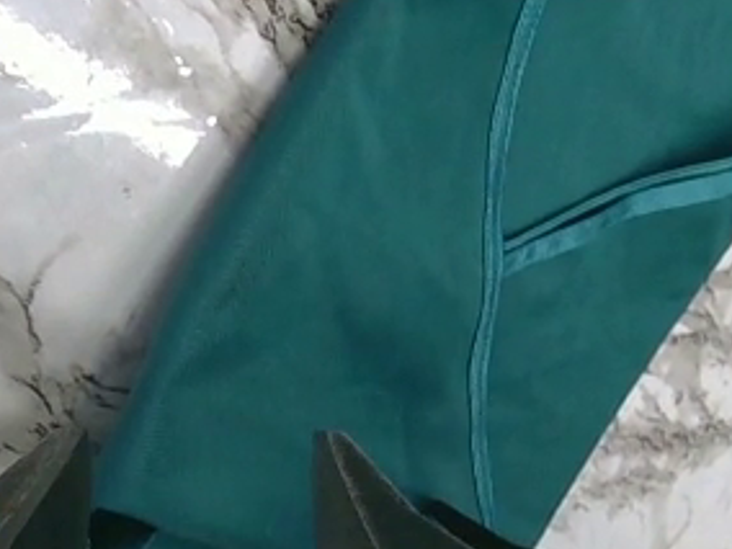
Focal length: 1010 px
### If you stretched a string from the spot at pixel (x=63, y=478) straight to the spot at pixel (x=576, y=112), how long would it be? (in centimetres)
24.5 centimetres

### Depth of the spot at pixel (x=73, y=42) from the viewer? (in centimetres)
20.5 centimetres

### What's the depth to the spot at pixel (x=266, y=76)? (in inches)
9.5 inches

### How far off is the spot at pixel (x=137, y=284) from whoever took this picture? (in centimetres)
23.4 centimetres

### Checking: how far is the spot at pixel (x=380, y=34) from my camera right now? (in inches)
9.8 inches

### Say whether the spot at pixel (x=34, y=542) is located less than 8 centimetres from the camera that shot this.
nope

